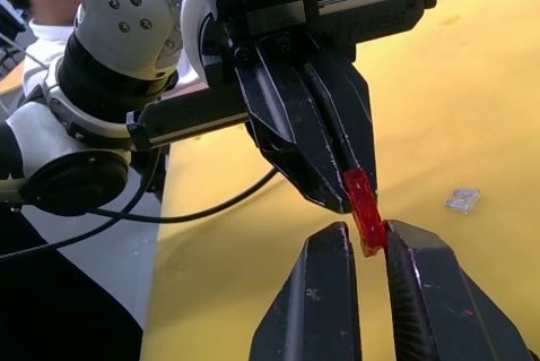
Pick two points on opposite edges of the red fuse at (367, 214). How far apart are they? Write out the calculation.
Physical size ~ 1.9 cm
Endpoints: (354, 168), (378, 250)
Apparent size = sqrt((378 - 354)**2 + (250 - 168)**2) = 85 px
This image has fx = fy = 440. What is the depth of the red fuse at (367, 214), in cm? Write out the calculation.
Distance = focal length * physical size / apparent size = 440 * 1.9 / 85 = 9.8 cm
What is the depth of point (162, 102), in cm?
15.4
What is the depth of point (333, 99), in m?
0.13
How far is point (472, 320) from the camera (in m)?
0.06
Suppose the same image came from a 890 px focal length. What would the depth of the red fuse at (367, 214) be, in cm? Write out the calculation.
Distance = focal length * physical size / apparent size = 890 * 1.9 / 85 = 19.9 cm
